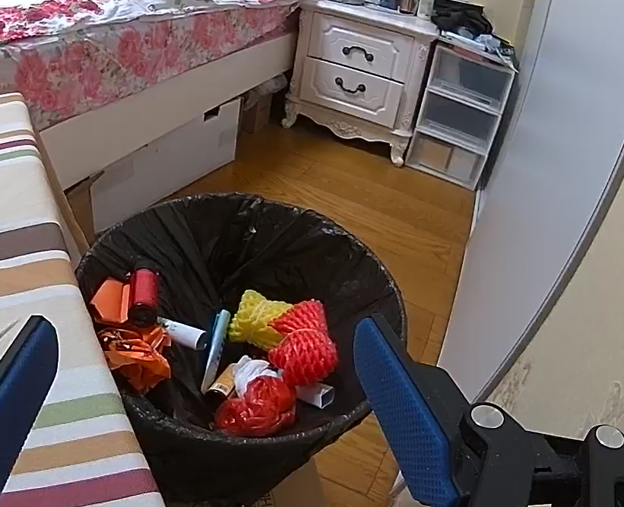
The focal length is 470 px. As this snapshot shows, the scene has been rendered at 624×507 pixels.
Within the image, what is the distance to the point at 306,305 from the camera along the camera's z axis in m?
0.399

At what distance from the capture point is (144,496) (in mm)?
165

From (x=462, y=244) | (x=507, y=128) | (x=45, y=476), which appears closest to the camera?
(x=45, y=476)

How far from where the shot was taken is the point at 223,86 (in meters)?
1.411

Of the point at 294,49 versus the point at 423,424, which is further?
the point at 294,49

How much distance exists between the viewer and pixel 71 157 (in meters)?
0.914

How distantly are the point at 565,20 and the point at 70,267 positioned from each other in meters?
0.996

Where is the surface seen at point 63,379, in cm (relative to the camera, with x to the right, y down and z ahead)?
(-11.4, 6.3, 19.4)

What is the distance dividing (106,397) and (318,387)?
0.679 feet

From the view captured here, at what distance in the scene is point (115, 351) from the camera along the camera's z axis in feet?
0.994

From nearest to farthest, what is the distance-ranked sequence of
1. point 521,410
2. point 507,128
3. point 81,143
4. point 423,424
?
1. point 423,424
2. point 521,410
3. point 81,143
4. point 507,128

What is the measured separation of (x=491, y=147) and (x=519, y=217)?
1017 mm

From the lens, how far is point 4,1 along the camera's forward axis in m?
0.758

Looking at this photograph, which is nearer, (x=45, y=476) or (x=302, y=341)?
(x=45, y=476)

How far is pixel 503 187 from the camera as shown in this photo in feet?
3.818

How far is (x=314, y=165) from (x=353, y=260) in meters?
1.335

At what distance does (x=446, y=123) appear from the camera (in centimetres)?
175.6

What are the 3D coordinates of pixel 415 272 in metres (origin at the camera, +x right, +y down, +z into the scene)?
(0.307, 0.059, 1.366)

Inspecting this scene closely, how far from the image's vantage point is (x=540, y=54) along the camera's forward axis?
1.071m

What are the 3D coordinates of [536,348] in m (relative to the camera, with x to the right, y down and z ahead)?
(0.243, 0.104, 0.455)

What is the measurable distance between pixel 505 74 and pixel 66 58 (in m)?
1.488

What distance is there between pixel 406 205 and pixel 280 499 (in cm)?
128.6

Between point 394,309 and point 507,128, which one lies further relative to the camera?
point 507,128
